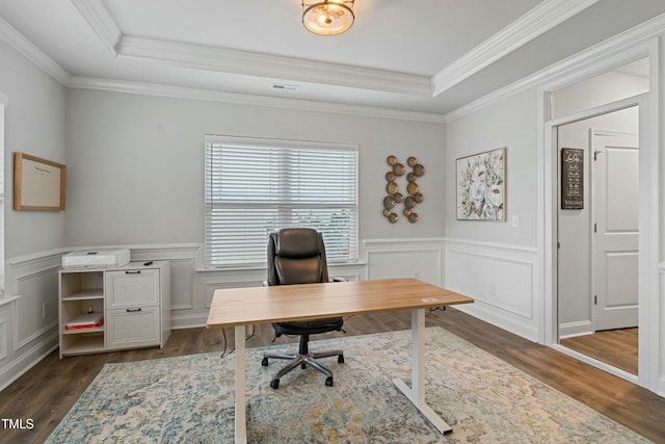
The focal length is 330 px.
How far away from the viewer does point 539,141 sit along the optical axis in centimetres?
315

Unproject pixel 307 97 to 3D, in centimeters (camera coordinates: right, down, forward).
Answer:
(-29, -142, 378)

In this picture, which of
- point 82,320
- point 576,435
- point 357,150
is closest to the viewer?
point 576,435

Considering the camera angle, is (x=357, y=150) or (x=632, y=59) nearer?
(x=632, y=59)

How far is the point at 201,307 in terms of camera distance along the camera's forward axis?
144 inches

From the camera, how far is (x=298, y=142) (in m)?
3.91

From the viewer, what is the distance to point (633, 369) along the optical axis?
8.41ft

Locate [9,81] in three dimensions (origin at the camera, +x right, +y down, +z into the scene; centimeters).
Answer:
(-235, -102, 242)

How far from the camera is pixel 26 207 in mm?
2574

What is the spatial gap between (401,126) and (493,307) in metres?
2.45

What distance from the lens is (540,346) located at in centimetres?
307

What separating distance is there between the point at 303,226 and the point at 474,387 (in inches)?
93.9

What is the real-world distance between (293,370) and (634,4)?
3.36 m

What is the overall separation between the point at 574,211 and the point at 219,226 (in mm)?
3622

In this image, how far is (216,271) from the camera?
3664 millimetres

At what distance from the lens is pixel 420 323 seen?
6.91ft

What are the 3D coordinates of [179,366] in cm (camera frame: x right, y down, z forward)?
(-123, 116, 266)

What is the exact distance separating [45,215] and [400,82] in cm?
362

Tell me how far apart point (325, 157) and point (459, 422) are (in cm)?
299

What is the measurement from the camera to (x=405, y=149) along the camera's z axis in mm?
4355

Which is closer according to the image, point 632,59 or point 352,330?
point 632,59

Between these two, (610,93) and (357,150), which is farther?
(357,150)

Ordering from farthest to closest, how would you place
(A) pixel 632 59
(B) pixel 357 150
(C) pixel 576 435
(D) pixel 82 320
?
(B) pixel 357 150 → (D) pixel 82 320 → (A) pixel 632 59 → (C) pixel 576 435
